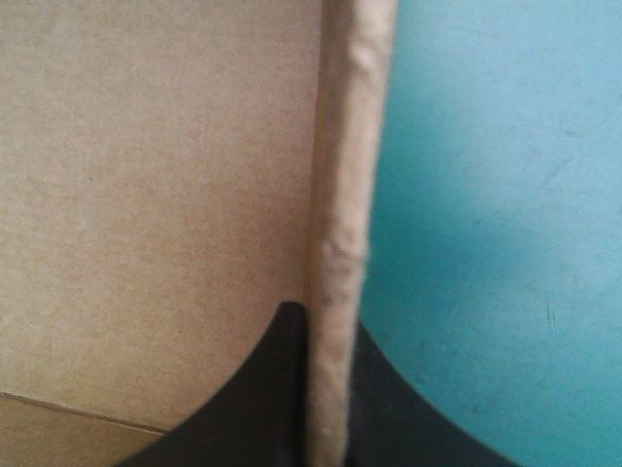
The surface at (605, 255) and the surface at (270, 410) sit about 0.114 m from each other.
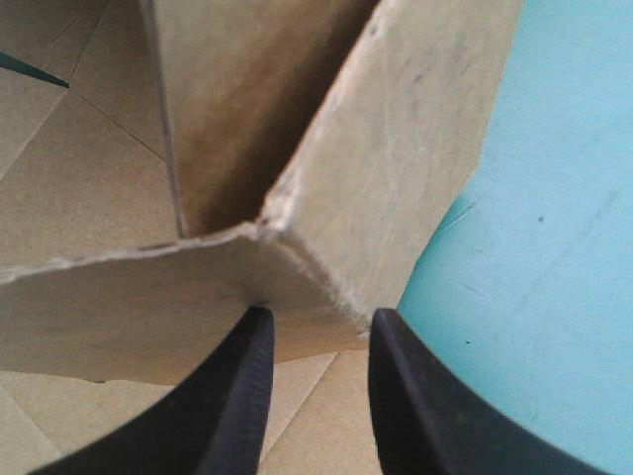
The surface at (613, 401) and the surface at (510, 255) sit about 0.086 m from each other.
